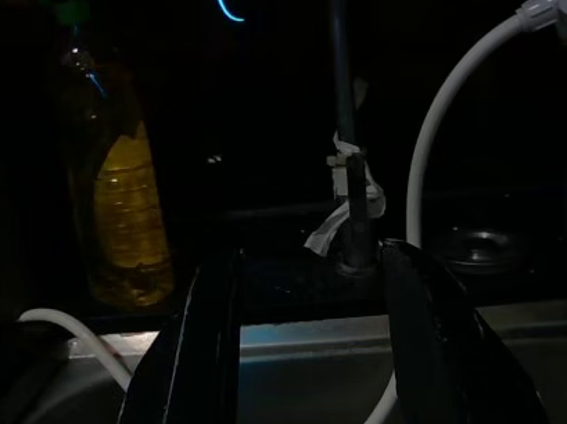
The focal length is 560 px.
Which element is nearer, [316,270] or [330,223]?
[330,223]

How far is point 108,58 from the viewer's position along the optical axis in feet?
1.472

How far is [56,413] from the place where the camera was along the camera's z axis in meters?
0.433

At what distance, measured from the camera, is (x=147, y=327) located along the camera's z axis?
0.487 m

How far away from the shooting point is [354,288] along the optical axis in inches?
19.39

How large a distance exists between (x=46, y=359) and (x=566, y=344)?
415mm

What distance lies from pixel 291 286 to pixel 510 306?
182mm

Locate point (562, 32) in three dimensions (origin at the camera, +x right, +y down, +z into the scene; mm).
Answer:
(175, -113, 349)

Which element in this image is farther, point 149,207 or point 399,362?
point 149,207

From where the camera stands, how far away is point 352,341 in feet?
1.519

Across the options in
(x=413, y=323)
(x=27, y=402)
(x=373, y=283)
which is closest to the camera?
(x=413, y=323)

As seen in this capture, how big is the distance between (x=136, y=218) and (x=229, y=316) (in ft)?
1.388

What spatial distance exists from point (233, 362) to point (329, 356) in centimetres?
39.8

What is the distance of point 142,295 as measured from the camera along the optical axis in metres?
0.507

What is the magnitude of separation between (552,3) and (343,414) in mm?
336

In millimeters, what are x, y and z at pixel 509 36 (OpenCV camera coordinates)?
(140, -109, 345)

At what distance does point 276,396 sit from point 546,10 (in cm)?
34.2

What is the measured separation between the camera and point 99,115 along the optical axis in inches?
18.01

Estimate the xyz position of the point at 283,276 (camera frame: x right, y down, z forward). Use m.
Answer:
(0.000, 0.058, 0.525)

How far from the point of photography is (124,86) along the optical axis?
1.495 ft

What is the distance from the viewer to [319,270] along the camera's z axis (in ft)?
1.725

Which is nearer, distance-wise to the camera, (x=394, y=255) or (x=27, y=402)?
(x=394, y=255)

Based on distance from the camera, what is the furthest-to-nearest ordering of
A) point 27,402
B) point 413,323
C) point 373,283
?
point 373,283 → point 27,402 → point 413,323
